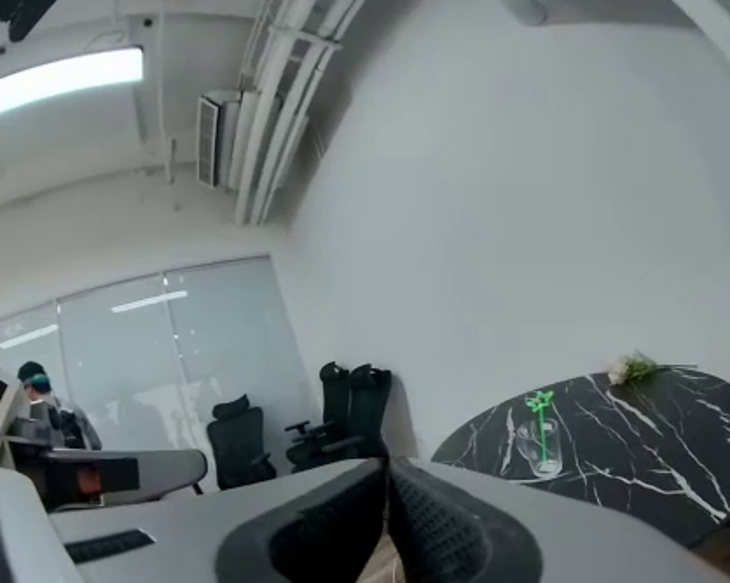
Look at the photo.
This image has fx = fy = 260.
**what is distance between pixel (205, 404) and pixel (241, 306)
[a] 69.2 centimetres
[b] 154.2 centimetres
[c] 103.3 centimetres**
[c]

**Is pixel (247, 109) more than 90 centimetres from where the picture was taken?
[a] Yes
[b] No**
[a]

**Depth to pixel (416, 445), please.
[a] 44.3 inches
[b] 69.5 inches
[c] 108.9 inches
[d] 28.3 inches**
[b]

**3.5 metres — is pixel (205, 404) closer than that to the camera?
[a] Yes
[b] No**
[a]

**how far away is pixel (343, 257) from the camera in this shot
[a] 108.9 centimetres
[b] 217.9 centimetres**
[b]

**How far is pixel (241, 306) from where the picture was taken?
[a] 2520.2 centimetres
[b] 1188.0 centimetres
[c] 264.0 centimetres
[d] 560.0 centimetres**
[c]

